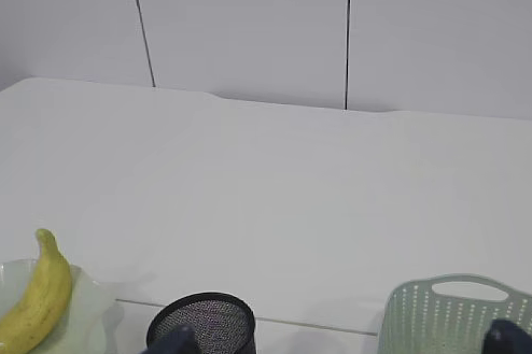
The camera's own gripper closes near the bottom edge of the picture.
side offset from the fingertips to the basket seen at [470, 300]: 12.8 cm to the right
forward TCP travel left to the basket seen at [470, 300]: 31.5 cm
